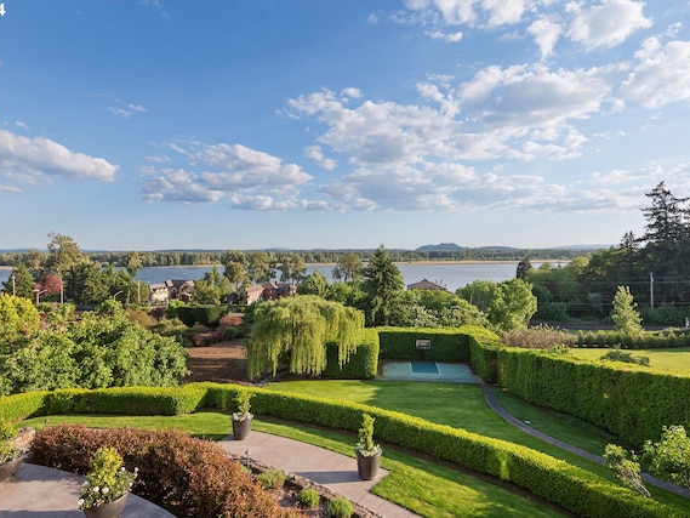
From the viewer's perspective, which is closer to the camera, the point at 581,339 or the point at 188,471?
the point at 188,471

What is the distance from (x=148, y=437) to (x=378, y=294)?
24.1 metres

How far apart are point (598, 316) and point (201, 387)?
56.8m

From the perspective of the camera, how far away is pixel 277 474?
7.95 metres

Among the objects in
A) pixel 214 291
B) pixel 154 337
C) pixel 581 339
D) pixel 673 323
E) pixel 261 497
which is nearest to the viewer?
pixel 261 497

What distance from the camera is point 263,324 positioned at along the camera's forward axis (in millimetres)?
18846

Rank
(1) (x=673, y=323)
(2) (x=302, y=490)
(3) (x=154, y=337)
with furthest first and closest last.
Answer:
1. (1) (x=673, y=323)
2. (3) (x=154, y=337)
3. (2) (x=302, y=490)

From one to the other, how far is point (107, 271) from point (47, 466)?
225 ft

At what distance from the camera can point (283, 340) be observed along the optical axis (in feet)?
61.4

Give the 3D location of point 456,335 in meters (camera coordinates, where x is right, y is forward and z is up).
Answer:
(7.18, 24.68, -4.97)

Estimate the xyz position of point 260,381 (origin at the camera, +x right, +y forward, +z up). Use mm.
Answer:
(-4431, 19695, -6401)

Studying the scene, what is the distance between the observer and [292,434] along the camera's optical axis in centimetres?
1153

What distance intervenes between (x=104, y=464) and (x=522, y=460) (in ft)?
28.0

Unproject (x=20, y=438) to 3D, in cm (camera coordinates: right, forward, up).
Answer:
(-783, 900, -433)

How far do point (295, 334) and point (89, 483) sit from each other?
43.1ft

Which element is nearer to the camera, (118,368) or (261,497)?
(261,497)

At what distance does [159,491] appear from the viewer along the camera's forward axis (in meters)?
6.81

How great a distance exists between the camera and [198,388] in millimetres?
14098

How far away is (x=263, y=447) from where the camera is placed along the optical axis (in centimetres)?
1051

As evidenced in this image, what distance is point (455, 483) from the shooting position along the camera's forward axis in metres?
8.88

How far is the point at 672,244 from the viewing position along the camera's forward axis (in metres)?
49.4

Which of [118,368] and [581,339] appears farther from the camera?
[581,339]

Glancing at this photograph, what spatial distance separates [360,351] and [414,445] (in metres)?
10.1
